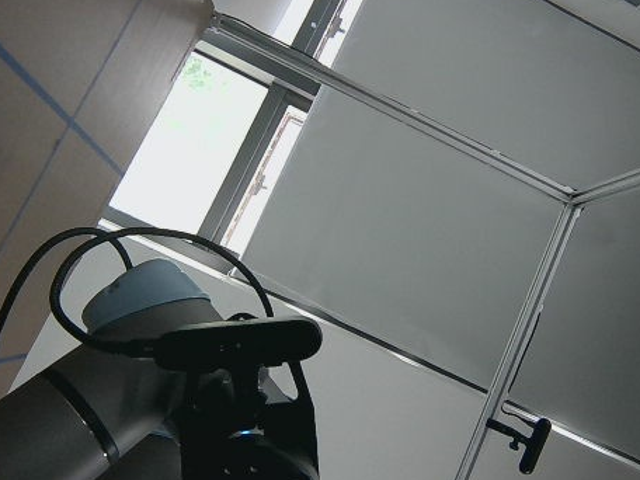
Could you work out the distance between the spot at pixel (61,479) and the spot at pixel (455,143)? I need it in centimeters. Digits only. 127
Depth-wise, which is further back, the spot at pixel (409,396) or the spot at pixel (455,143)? spot at pixel (409,396)
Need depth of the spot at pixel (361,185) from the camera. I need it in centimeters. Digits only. 239
